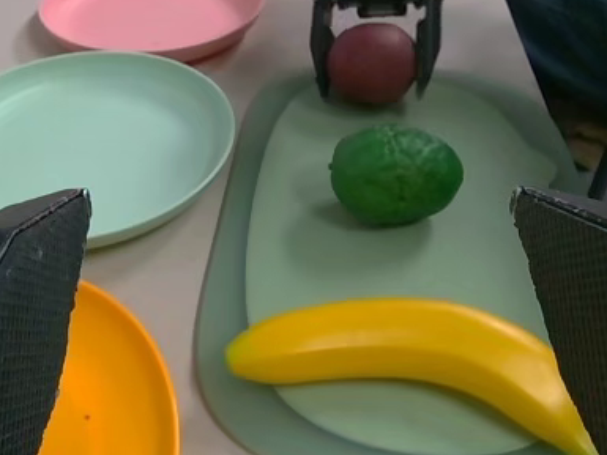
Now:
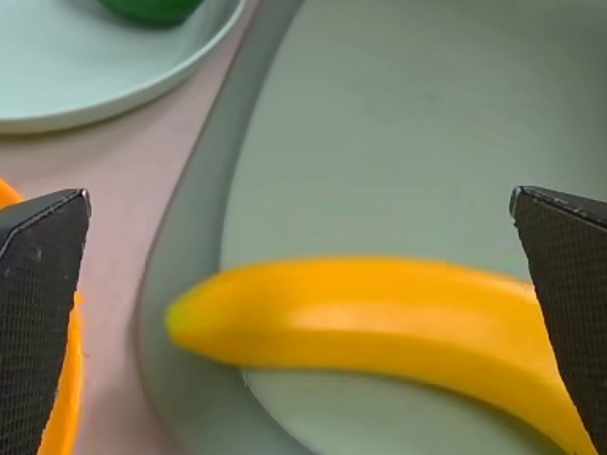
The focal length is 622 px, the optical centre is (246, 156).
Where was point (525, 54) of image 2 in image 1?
hidden
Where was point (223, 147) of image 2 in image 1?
[233, 243]
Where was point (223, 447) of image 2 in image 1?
[273, 441]
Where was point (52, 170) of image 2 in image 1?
[112, 274]
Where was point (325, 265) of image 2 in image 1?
[323, 307]
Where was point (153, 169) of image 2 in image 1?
[186, 264]
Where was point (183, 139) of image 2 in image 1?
[203, 241]
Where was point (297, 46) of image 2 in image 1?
[273, 165]
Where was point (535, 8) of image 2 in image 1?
[439, 118]
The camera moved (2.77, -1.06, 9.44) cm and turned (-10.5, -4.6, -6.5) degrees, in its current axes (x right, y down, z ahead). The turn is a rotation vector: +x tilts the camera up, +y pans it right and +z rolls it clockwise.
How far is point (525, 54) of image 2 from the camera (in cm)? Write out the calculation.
In image 1: hidden, so can't triangulate
Depth by eye ≈ 28.2 cm
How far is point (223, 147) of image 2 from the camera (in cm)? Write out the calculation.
In image 1: (233, 243)
Lens distortion: small
Corrected for the turn = (233, 243) rotated by (10.5, 4.6, 6.5) degrees = (280, 129)
Parallax in x = 280 - 223 = 57 px
Pixels from centre = 280 - 246 = 34 px
Depth = (focal length · move right - pixels from centre · move ahead) / parallax = (622 · 2.77 - 34 · 9.44) / 57 = (1722.94 - 320.96) / 57 = 1401.98 / 57 = 24.6 cm
